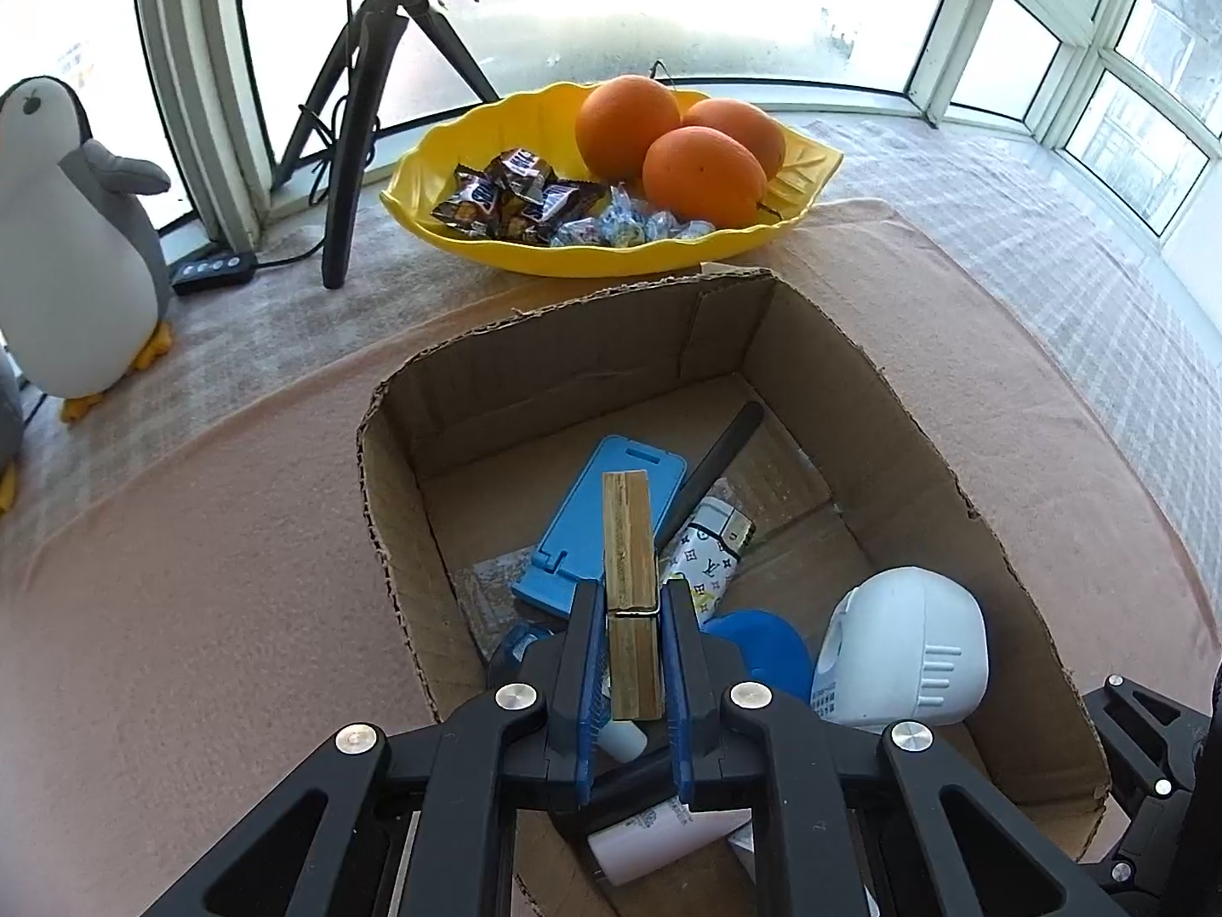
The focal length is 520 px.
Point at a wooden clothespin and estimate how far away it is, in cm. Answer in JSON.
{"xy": [629, 541], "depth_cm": 12.3}
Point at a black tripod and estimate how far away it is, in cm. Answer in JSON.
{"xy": [362, 90], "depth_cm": 19.4}
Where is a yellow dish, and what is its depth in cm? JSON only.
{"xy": [557, 260], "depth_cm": 21.4}
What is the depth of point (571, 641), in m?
0.093
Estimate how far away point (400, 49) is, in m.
0.268
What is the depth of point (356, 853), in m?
0.044
